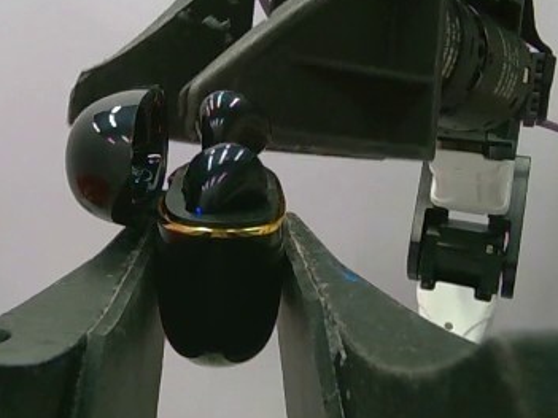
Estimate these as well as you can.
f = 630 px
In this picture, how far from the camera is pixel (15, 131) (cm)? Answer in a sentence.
The estimated depth of pixel (15, 131) from the camera is 74.8 cm.
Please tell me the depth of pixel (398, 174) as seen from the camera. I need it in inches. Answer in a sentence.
The range from the camera to pixel (398, 174) is 29.4 in.
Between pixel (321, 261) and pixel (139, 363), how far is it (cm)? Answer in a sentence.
The segment joining pixel (139, 363) and pixel (321, 261) has a length of 3.5 cm.
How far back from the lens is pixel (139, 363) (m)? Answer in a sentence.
The depth of pixel (139, 363) is 0.093 m.
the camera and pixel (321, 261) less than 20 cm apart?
Yes.
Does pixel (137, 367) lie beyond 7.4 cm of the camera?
Yes.
